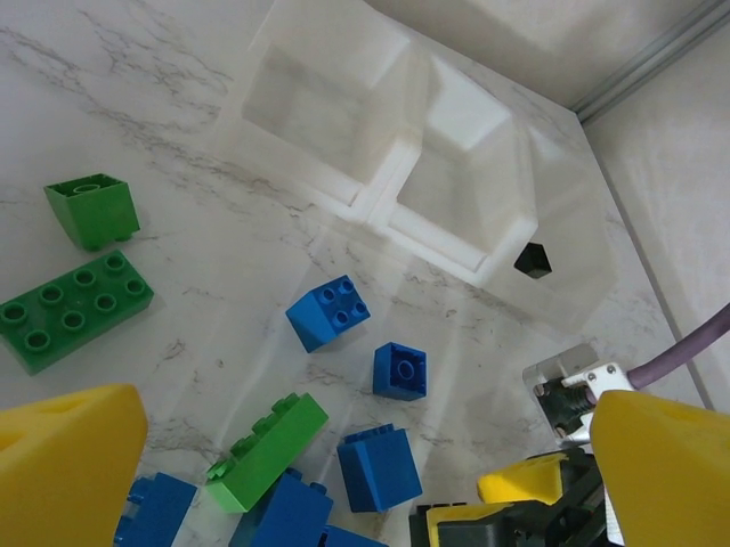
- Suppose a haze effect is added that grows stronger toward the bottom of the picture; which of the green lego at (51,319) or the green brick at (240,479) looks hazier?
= the green brick
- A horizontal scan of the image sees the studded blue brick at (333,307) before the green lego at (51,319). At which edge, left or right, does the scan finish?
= left
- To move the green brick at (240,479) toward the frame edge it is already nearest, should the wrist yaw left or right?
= right
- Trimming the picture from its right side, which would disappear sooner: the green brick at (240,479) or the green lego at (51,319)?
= the green brick
